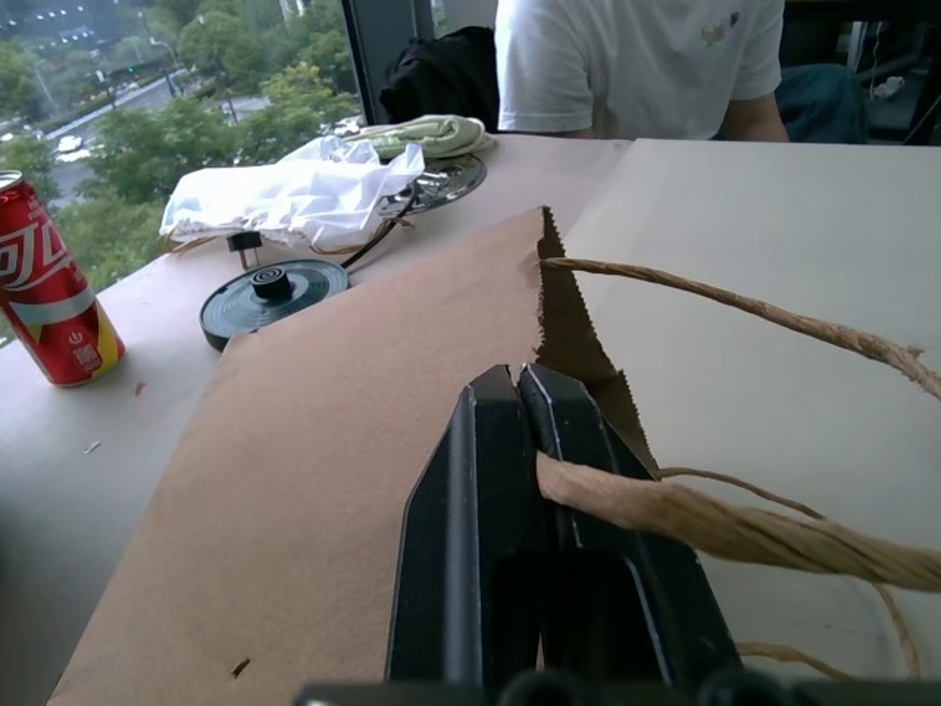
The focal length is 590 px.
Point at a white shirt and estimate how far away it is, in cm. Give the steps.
Pixel: (632, 66)
Edges: (497, 70), (780, 70)
Span in the image = 780 - 497 = 283 px
Actual span ≈ 44.0 cm
Distance from the camera = focal length · actual span / span in the image = 590 · 44.0 / 283 = 91.7 cm
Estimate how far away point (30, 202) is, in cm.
39.1
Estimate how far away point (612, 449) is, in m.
0.070
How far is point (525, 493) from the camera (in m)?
0.062
